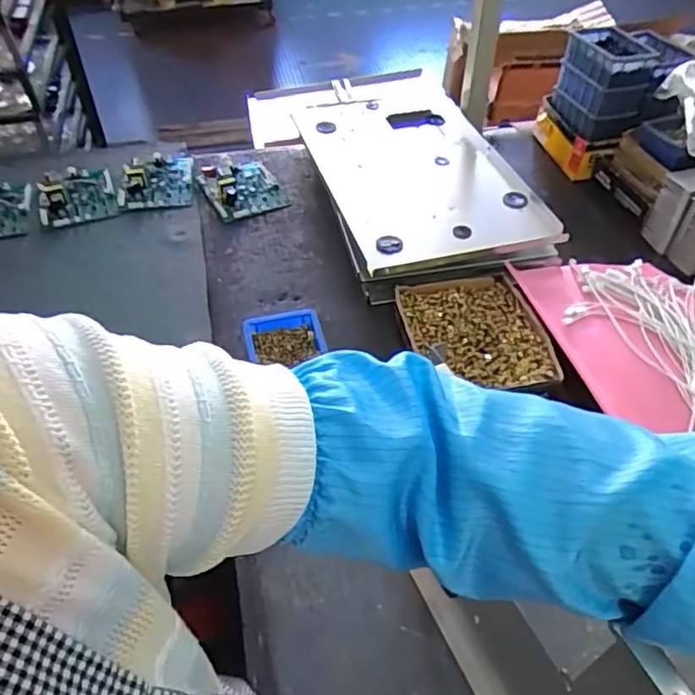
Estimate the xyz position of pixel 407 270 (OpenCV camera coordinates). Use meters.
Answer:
(0.086, -0.111, 0.876)

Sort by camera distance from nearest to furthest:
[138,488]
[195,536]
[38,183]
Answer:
[138,488]
[195,536]
[38,183]

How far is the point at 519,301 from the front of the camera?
0.865m

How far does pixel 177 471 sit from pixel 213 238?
2.913ft

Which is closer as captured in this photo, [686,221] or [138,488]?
[138,488]

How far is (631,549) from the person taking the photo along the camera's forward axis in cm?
28.7

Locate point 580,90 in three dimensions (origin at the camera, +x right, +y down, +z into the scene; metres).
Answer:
(0.413, -0.455, 1.080)

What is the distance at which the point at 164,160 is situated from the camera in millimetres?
1243

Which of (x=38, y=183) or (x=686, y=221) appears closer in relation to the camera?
(x=686, y=221)

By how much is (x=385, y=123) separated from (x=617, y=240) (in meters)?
0.485

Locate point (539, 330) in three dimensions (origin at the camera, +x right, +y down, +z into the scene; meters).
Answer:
(0.257, -0.023, 0.818)

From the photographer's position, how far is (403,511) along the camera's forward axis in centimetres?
31.6

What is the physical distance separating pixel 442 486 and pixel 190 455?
128mm

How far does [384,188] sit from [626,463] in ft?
2.922

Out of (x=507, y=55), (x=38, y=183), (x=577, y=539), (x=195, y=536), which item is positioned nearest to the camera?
(x=195, y=536)

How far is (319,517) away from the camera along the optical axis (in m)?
0.286

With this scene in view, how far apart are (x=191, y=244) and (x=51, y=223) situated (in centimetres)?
28.2

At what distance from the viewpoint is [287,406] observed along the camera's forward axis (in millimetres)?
280

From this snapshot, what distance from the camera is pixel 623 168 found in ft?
3.456

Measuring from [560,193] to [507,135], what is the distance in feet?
0.572

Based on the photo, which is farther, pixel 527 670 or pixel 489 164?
pixel 489 164

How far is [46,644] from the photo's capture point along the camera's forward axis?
8.02 inches

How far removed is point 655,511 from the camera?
0.284 meters
